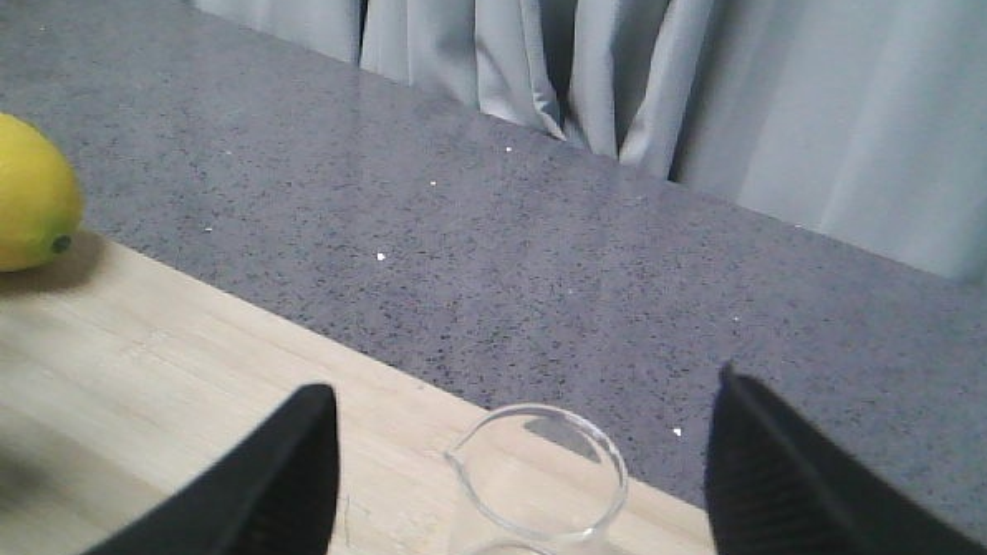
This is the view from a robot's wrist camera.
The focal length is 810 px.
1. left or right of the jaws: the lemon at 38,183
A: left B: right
A: left
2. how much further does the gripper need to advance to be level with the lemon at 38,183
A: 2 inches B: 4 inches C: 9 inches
C: 9 inches
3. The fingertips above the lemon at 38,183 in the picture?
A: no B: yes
A: no
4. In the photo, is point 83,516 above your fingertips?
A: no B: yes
A: no
